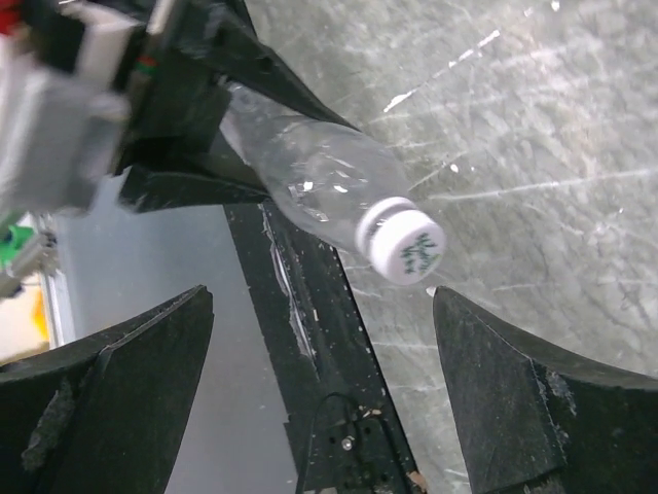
Q: Judging by the image, how wide do you think the white cap at (407, 246) is?
[a] 2.2 inches [b] 8.3 inches [c] 1.1 inches [d] 4.3 inches
A: c
Q: How far from the camera would you say the bottle at (332, 179) is?
[a] 3.2 inches [b] 2.1 inches [c] 7.0 inches [d] 4.7 inches
A: c
